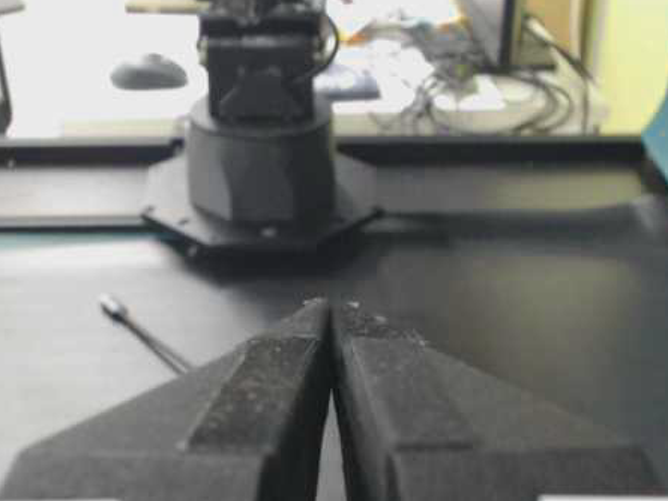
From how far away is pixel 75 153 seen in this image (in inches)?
31.82

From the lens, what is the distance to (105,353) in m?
0.576

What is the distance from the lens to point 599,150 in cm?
81.3

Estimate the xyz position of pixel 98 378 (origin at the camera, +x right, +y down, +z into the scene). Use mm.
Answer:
(-135, 74, 556)

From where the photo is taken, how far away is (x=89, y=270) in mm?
650

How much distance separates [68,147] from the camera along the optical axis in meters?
0.806

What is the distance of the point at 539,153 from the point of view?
808 millimetres

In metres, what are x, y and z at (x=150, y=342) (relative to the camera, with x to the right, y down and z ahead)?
(-0.110, 0.056, 0.586)

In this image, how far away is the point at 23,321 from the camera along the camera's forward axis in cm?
59.9

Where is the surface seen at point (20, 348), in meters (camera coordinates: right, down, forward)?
(-0.187, 0.058, 0.576)

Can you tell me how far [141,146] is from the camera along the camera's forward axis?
81.0 centimetres

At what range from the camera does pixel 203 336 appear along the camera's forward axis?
0.589m
